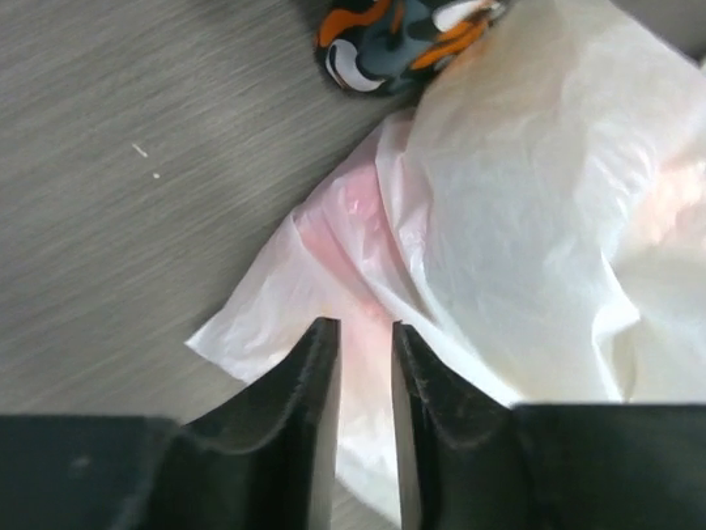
Input: closest to cam between the spot at (387, 1) and the bag at (544, 183)?
Output: the bag at (544, 183)
Input: Camera distance of the spot at (356, 247), in centimeters?
Output: approx. 26.0 centimeters
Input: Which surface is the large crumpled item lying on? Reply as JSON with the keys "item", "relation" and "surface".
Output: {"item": "white plastic bag", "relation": "on", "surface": "grey streaked surface"}
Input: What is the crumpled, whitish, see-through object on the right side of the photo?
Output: A plastic bag
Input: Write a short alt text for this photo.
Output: Black gripper over a white plastic bag
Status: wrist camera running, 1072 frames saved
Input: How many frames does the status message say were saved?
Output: 1072 frames
Input: What's the distance to the spot at (547, 352) from the camera position, in centimeters?
Output: approx. 21.5 centimeters
